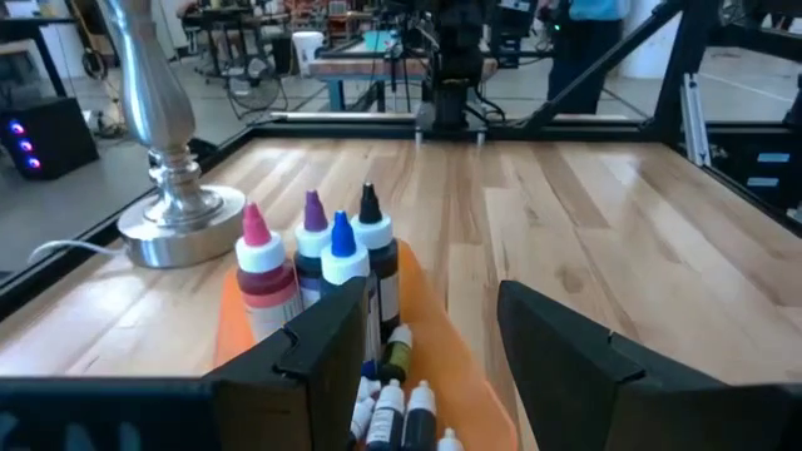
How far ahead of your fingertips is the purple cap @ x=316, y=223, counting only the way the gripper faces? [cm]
14.8

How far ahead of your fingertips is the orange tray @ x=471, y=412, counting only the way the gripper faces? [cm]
9.5

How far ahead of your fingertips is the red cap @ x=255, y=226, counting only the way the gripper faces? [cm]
13.3

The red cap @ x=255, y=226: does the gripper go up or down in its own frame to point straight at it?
down

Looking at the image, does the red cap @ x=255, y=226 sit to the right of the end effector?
nope

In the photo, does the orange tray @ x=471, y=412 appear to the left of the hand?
nope

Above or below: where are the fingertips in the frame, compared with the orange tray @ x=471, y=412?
above

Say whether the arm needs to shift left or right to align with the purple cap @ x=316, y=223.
left

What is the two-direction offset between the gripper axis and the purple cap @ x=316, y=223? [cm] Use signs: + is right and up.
[-6.6, -2.9]

